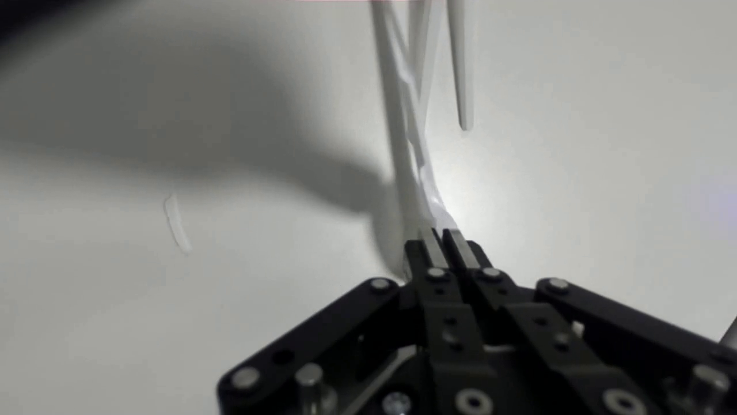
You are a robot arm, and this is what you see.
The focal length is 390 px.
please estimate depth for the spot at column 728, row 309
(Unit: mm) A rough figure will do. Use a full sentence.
From the lens, the spot at column 728, row 309 is about 375mm away.
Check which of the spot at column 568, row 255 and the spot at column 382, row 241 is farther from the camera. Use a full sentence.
As for the spot at column 568, row 255 and the spot at column 382, row 241, the farther away is the spot at column 568, row 255.
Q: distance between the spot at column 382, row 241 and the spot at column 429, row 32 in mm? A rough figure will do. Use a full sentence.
distance from the spot at column 382, row 241 to the spot at column 429, row 32 is roughly 95mm
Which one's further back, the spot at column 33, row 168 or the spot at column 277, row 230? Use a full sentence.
Given the spot at column 33, row 168 and the spot at column 277, row 230, the farther one from the lens is the spot at column 277, row 230.
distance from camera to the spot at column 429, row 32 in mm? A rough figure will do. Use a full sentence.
Along the camera's viewing axis, the spot at column 429, row 32 is 157mm out.
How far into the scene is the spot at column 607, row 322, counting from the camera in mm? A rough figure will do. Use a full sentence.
The z-distance from the camera to the spot at column 607, row 322 is 104mm.
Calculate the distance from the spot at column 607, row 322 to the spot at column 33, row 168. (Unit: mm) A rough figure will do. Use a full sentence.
A straight line from the spot at column 607, row 322 to the spot at column 33, row 168 would be 178mm long.
